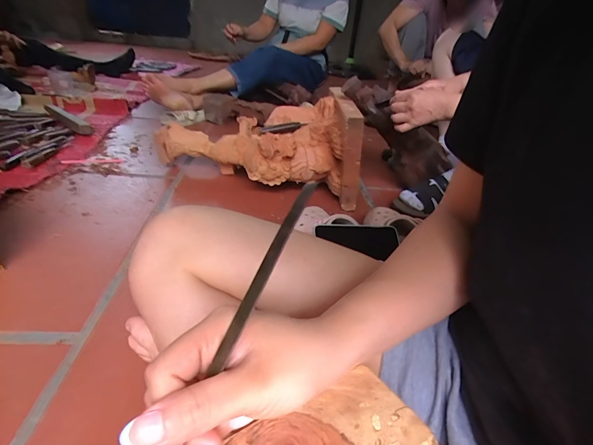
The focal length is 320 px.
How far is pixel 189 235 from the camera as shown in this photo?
311 mm

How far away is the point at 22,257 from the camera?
0.555m

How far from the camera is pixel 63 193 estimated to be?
74.7cm

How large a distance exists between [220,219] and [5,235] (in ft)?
1.738

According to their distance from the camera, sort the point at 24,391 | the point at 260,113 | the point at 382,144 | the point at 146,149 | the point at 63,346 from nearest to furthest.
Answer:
the point at 24,391 < the point at 63,346 < the point at 146,149 < the point at 260,113 < the point at 382,144

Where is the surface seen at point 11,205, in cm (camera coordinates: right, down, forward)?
(-61.4, -3.7, 68.3)

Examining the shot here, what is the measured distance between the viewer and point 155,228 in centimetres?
31.8

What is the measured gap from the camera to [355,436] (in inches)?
7.35

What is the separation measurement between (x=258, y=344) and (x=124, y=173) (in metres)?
0.840

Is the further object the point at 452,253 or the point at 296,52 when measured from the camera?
the point at 296,52

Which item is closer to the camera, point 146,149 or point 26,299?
point 26,299

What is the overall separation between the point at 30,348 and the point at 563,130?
608 millimetres

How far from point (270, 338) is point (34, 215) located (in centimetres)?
72.2

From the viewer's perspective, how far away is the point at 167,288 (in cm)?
28.7

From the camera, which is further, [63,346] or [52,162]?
[52,162]

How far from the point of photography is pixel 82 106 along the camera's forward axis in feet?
4.140

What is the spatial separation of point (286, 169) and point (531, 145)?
0.589m

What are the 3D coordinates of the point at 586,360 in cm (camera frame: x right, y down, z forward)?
(15.1, 7.2, 16.5)

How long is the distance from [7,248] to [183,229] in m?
0.466

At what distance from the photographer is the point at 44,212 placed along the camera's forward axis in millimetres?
677

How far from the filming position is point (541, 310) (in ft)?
0.617

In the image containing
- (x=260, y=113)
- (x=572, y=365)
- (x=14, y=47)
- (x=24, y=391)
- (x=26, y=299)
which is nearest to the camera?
(x=572, y=365)

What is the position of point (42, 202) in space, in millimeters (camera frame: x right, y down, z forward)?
(-564, -44, 703)
